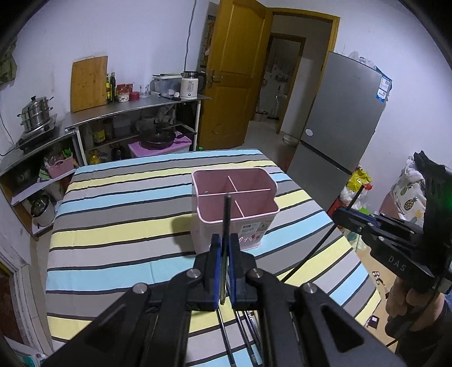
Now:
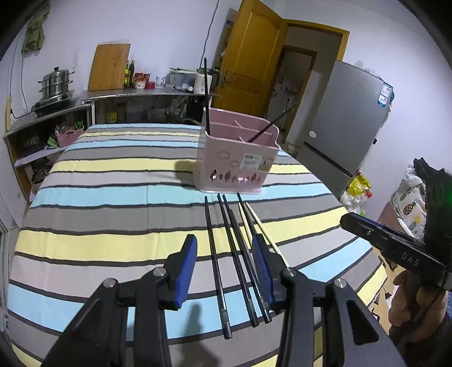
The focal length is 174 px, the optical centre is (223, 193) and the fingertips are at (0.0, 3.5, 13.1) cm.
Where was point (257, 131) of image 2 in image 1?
[254, 190]
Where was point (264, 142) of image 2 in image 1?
[262, 202]
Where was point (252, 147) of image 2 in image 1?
[249, 220]
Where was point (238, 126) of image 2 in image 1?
[232, 190]
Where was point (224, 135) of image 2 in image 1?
[217, 211]
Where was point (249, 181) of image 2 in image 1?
[249, 239]
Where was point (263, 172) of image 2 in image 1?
[262, 231]
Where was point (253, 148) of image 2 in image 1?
[251, 220]
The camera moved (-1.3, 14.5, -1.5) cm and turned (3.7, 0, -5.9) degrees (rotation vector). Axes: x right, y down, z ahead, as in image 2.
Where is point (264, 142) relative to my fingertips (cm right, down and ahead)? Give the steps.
In image 1: (262, 202)
Lens distortion: small
Without the rotation = (262, 202) rotated by (-3.7, 0, 5.9) degrees = (261, 217)
Shift in y = 217 − 142 = 75 px
Pixels from centre = 217 − 193 = 24 px
Depth = (focal length × move down − pixels from centre × move ahead) ÷ shift = (174 × 14.5 − 24 × (-1.5)) ÷ 75 = (2523 − (-36)) ÷ 75 = 2559 ÷ 75 = 34.1 cm
Right of the camera ≈ 8.4 cm
Down from the camera ≈ -10.6 cm
From the fingertips = (right, down, depth) − fingertips = (8.4, -10.6, 34.1) − (0.0, 3.5, 13.1) = (8.4, -14.1, 21.0) cm
Between the fingers? no
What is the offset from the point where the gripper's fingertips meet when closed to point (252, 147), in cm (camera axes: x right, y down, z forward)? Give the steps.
In image 1: (249, 220)
Lens distortion: small
Without the rotation = (249, 220) rotated by (-3.7, 0, 5.9) degrees = (246, 234)
Shift in y = 234 − 147 = 87 px
Pixels from centre = 234 − 193 = 41 px
Depth = (focal length × move down − pixels from centre × move ahead) ÷ shift = (174 × 14.5 − 41 × (-1.5)) ÷ 87 = (2523 − (-61.5)) ÷ 87 = 2584.5 ÷ 87 = 29.7 cm
Right of the camera ≈ 5.0 cm
Down from the camera ≈ -8.1 cm
From the fingertips = (right, down, depth) − fingertips = (5.0, -8.1, 29.7) − (0.0, 3.5, 13.1) = (5.0, -11.6, 16.6) cm
Between the fingers? no
